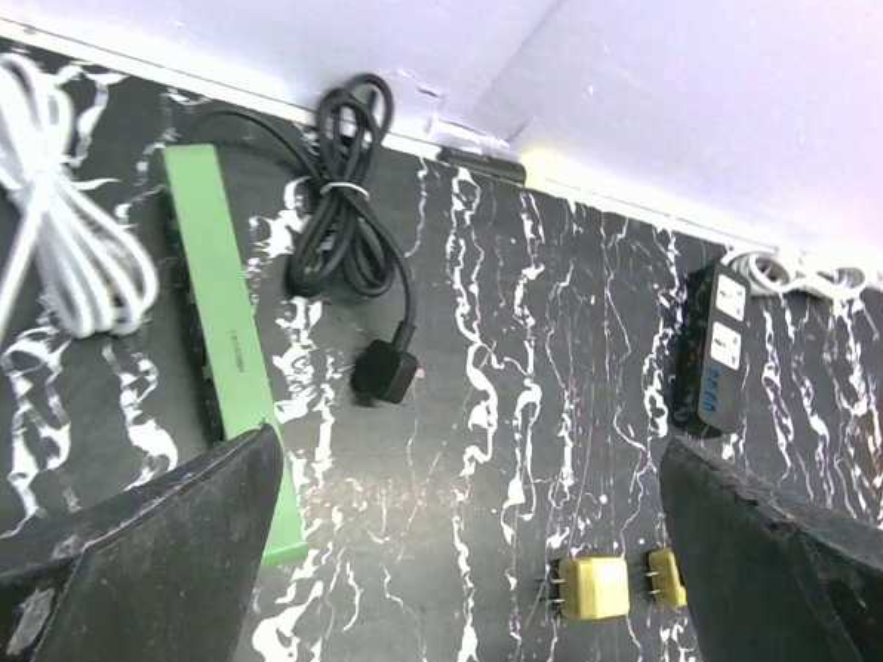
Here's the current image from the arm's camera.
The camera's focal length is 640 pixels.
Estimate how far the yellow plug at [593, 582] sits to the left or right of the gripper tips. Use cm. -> Taken left-right from the claw, the yellow plug at [593, 582] is located 8.6cm to the right.
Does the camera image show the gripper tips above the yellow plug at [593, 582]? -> Yes.
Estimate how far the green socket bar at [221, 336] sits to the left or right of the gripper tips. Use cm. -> Taken left-right from the claw, the green socket bar at [221, 336] is located 13.7cm to the left.
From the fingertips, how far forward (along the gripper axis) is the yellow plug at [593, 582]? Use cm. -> The yellow plug at [593, 582] lies ahead of the gripper tips, along the gripper axis, by 8.5cm.
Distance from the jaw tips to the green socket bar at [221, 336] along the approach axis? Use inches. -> To be level with the green socket bar at [221, 336], the gripper must still advance 6.0in.
